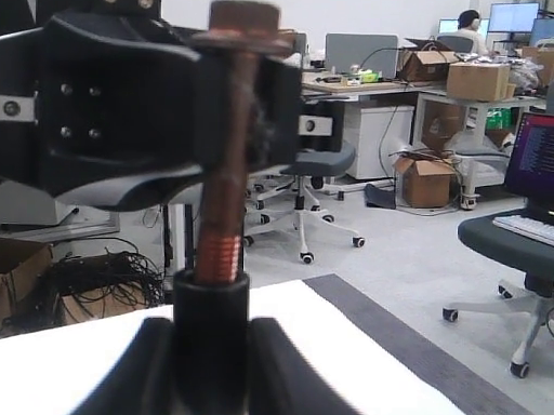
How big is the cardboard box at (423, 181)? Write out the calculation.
True span: about 29.1 cm
Endpoints: (421, 208), (425, 160)
Span in pixels = sqrt((425 - 421)^2 + (208 - 160)^2) = 48 px
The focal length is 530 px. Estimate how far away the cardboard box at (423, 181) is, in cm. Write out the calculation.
Distance from the camera = focal length * true span / span in pixels = 530 * 29.1 / 48 = 321.3 cm
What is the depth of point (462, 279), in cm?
241.4
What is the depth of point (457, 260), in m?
2.60
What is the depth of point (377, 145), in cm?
362.6
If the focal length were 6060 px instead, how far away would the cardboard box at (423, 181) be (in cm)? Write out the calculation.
Distance from the camera = focal length * true span / span in pixels = 6060 * 29.1 / 48 = 3673.9 cm
